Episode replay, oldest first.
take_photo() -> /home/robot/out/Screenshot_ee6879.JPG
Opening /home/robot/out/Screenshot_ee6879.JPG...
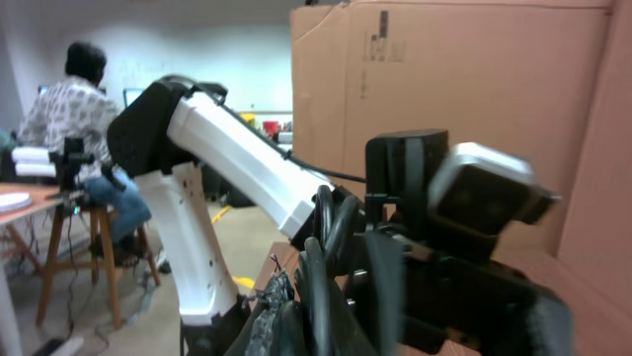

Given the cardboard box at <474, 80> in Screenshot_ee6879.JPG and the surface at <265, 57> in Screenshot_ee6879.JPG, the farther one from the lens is the surface at <265, 57> in Screenshot_ee6879.JPG.
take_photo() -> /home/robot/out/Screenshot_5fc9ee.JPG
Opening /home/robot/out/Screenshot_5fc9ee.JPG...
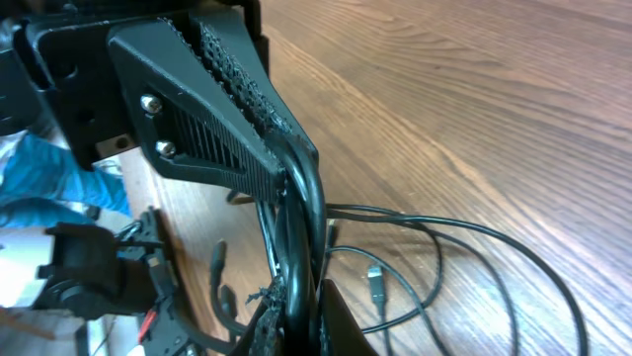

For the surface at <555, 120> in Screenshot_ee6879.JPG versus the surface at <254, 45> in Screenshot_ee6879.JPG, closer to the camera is the surface at <555, 120> in Screenshot_ee6879.JPG.
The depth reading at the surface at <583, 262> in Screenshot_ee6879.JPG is 78.0cm.
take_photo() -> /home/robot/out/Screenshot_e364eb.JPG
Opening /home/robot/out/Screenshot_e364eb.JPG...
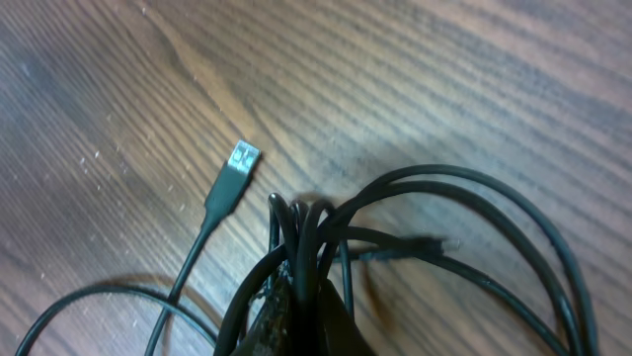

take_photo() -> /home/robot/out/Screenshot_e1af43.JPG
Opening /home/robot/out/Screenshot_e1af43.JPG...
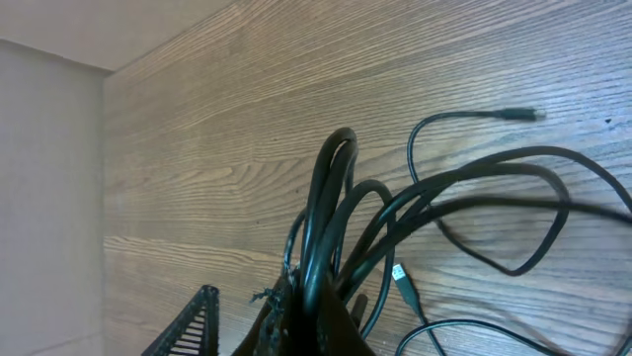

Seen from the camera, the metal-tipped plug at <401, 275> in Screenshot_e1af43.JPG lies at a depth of 32.3cm.
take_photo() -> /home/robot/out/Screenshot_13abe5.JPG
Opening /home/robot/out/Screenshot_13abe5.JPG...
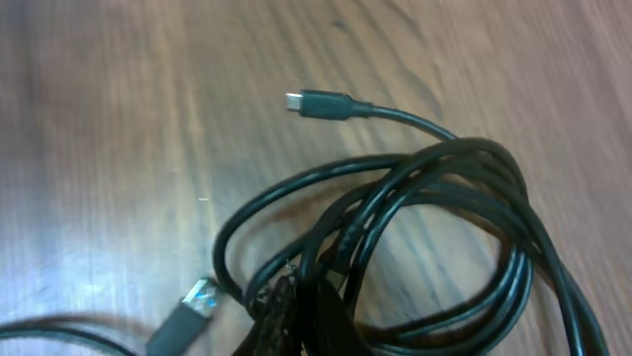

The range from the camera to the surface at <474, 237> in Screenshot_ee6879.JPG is 19.5cm.
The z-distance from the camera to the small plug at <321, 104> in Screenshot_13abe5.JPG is 15.7cm.
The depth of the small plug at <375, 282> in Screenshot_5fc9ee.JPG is 32.3cm.
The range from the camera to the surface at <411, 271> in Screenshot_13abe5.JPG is 14.6cm.
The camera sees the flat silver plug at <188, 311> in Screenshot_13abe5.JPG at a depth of 13.9cm.
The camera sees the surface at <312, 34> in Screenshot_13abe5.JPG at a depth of 16.5cm.
